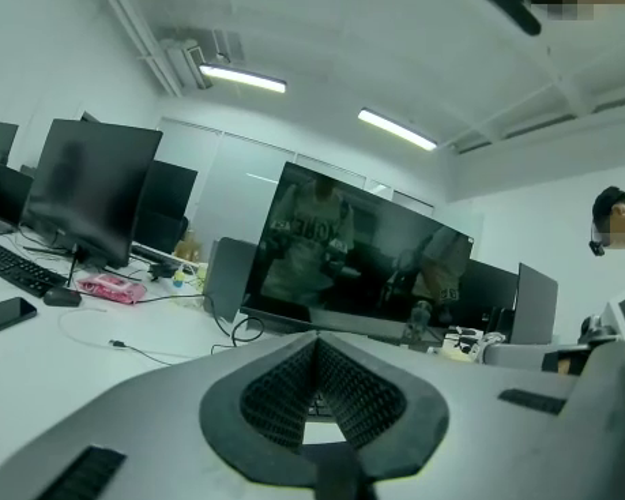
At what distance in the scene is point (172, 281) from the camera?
2.154ft

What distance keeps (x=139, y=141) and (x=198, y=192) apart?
2.720 m

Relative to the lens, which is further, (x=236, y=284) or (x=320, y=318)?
(x=236, y=284)

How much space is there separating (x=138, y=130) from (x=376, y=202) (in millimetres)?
653

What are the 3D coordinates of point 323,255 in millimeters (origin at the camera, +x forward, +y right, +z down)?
(467, 25, 13)

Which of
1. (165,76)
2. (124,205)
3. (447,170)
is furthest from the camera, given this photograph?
(447,170)

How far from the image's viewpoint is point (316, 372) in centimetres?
10.4

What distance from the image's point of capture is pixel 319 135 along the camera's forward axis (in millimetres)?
2973

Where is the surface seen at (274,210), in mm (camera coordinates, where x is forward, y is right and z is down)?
(438, -83, -86)

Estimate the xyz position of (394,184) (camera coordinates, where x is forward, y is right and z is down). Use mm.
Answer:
(3245, 1391, -1099)

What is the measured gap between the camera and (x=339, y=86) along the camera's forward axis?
268.5cm

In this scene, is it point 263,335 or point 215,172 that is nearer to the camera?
point 263,335

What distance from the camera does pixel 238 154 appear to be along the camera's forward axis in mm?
2804

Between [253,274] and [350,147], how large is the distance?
3223mm

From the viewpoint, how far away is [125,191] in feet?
1.314

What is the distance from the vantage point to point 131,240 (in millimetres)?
421

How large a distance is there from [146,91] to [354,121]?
11.177 feet

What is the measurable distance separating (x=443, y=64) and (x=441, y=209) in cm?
243.6

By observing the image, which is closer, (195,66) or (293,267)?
(293,267)

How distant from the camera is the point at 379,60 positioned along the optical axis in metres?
1.994

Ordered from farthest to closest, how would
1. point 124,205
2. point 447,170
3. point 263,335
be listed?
1. point 447,170
2. point 263,335
3. point 124,205

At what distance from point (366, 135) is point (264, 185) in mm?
1902

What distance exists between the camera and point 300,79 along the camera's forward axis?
2775 millimetres
